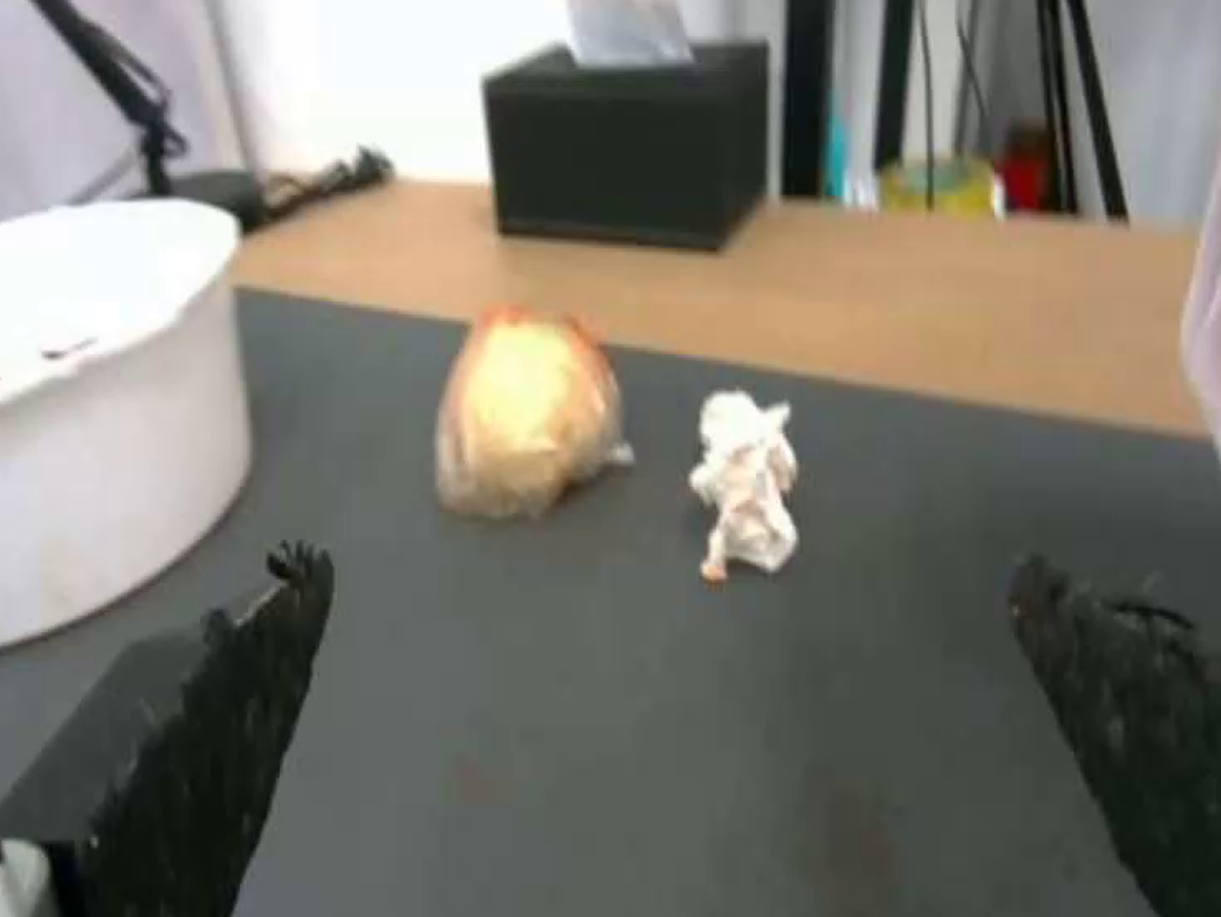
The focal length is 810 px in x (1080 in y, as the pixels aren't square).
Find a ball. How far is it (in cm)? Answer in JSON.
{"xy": [525, 412], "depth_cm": 36.1}
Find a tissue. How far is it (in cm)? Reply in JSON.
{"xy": [748, 479], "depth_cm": 31.9}
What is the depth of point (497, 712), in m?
0.30
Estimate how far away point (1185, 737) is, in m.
0.09
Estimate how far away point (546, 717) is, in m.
0.30
